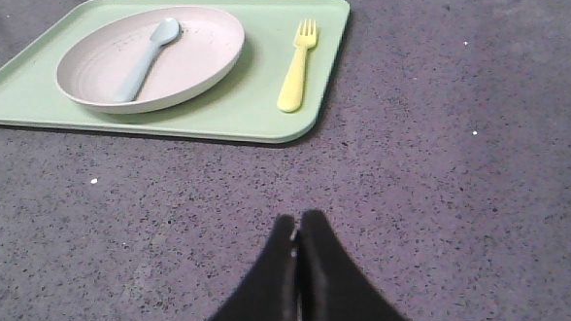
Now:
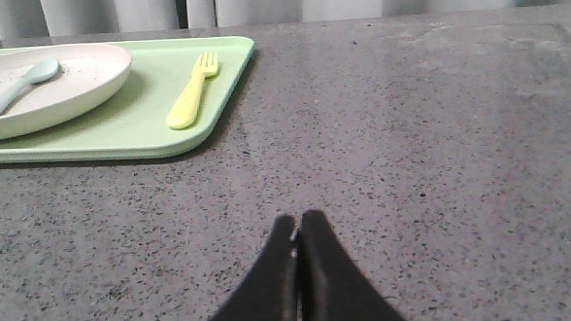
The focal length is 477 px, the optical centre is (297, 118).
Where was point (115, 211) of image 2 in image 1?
[246, 193]
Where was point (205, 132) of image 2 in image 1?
[312, 122]
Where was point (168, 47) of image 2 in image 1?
[269, 2]
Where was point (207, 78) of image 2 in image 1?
[308, 50]
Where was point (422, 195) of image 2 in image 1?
[495, 209]
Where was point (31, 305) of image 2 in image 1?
[200, 272]
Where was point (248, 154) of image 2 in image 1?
[346, 145]
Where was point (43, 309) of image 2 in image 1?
[209, 276]
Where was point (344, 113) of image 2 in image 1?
[432, 105]
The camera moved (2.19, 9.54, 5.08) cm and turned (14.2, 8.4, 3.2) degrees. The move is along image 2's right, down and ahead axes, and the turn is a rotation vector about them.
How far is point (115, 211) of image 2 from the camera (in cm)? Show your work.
Match in image 1: (246, 193)
Lens distortion: small
With the camera's turn undone = (246, 193) rotated by (-14.2, -8.4, -3.2) degrees = (175, 331)
Disparity in y = 331 - 211 = 120 px
Pixels from centre = 331 - 118 = 213 px
Depth = (focal length × move down - pixels from centre × move ahead) / disparity = (477 × 9.54 - 213 × 5.08) / 120 = (4550.58 - 1082.04) / 120 = 3468.54 / 120 = 28.9 cm
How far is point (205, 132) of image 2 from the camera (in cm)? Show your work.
Match in image 1: (312, 122)
Lens distortion: small
With the camera's turn undone = (312, 122) rotated by (-14.2, -8.4, -3.2) degrees = (244, 245)
Disparity in y = 245 - 132 = 113 px
Pixels from centre = 245 - 118 = 127 px
Depth = (focal length × move down - pixels from centre × move ahead) / disparity = (477 × 9.54 - 127 × 5.08) / 113 = (4550.58 - 645.16) / 113 = 3905.42 / 113 = 34.6 cm
